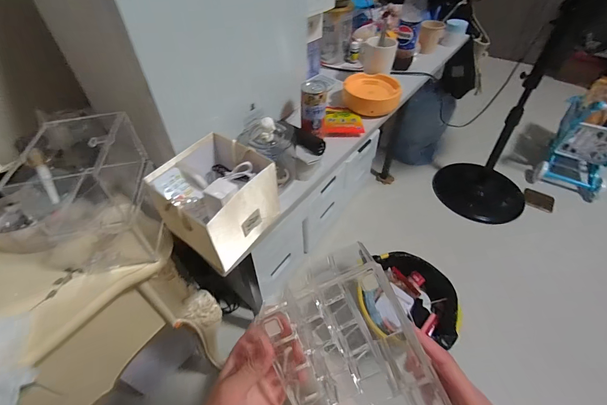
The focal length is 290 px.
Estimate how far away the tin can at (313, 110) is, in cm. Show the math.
Endpoints: (316, 77), (309, 131)
Actual span ≈ 11.2 cm
Span in the image = √((316 − 309)² + (131 − 77)²) = 54 px
Depth = focal length × actual span / span in the image = 290 × 11.2 / 54 = 60.1 cm
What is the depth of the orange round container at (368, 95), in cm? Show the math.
Endpoints: (341, 94), (401, 94)
Actual span ≈ 15.0 cm
Span in the image = 401 − 341 = 60 px
Depth = focal length × actual span / span in the image = 290 × 15.0 / 60 = 72.5 cm
